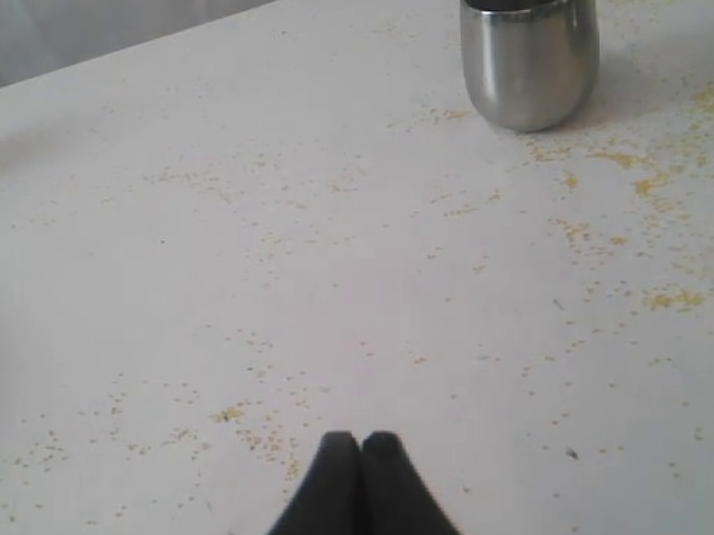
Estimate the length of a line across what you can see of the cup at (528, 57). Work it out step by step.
True size ≈ 7.2 cm
Endpoints: (462, 57), (598, 57)
Size in the image = 598 − 462 = 136 px
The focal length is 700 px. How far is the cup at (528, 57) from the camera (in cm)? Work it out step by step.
Distance = focal length × true size / size in the image = 700 × 7.2 / 136 = 37.1 cm
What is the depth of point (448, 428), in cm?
27.4
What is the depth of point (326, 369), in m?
0.31
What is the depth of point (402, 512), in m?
0.09
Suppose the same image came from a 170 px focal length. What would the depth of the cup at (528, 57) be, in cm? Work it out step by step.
Distance = focal length × true size / size in the image = 170 × 7.2 / 136 = 9.0 cm
